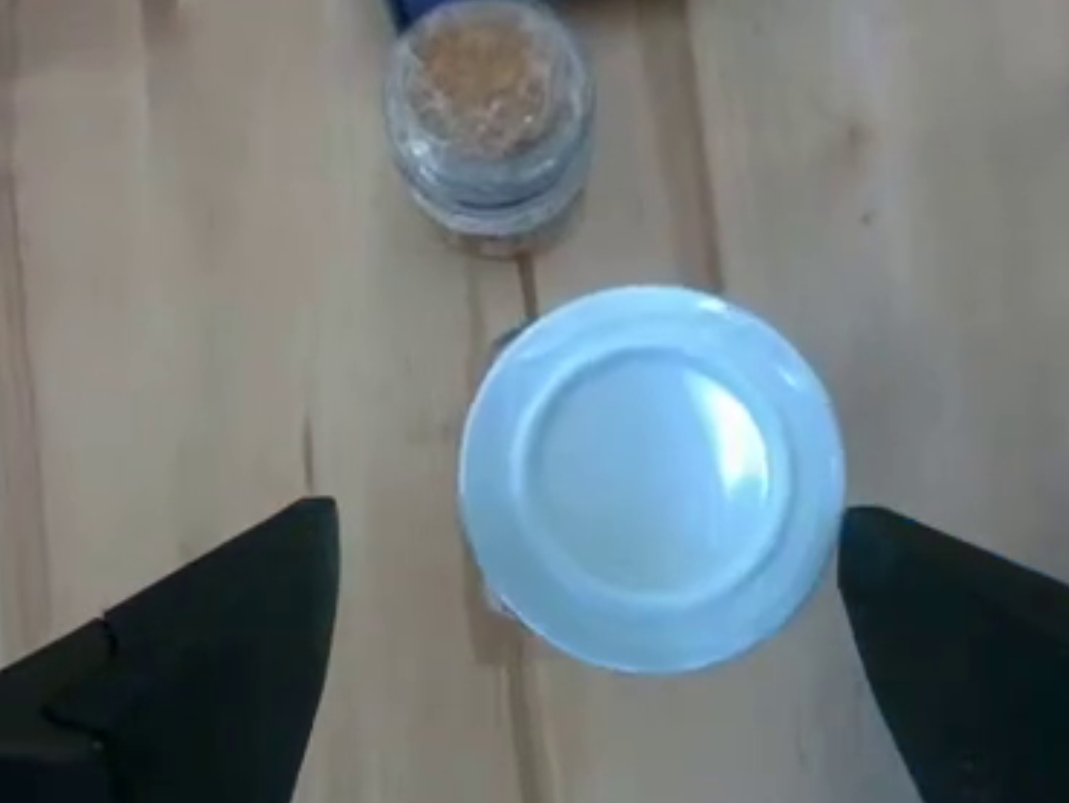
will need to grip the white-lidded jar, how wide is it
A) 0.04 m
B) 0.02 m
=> A
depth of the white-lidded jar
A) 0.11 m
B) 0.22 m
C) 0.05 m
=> A
